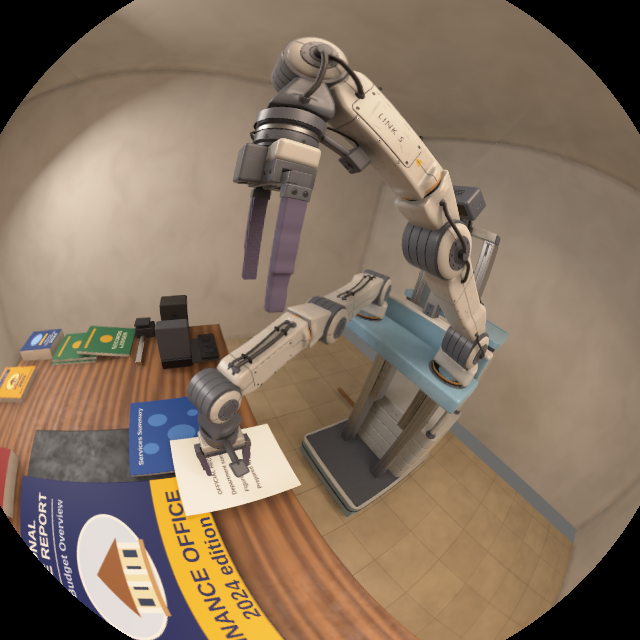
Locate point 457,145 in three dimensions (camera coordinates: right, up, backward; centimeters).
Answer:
(133.8, 169.8, -139.9)

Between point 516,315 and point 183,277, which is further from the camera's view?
point 183,277

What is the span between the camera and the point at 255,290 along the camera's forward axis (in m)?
2.156

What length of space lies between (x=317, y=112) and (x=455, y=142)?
241.2 centimetres

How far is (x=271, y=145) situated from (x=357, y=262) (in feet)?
8.691

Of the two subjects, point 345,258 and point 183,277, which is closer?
point 183,277

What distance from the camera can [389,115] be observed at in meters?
0.155

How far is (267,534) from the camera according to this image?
336 millimetres

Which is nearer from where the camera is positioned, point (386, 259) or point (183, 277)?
point (183, 277)

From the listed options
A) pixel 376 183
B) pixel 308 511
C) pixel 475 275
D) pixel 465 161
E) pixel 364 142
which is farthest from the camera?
pixel 376 183

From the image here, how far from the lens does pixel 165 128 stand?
96.6 centimetres

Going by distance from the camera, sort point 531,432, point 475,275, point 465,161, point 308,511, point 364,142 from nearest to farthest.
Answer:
point 364,142
point 475,275
point 308,511
point 531,432
point 465,161

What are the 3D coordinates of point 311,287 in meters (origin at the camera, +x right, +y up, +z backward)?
(-0.096, 0.368, -2.504)

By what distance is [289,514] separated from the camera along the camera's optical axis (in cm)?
39.8

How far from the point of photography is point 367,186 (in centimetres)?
220.0

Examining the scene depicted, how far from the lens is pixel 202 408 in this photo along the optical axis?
250 mm

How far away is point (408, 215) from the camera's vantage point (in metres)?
0.263

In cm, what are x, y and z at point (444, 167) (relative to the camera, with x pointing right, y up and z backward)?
(122.7, 150.3, -159.4)

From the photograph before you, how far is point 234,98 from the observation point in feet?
3.583

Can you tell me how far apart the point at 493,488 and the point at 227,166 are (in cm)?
343.4

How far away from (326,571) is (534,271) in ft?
6.770

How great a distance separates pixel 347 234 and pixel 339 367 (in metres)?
1.473

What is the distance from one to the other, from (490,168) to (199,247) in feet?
8.731
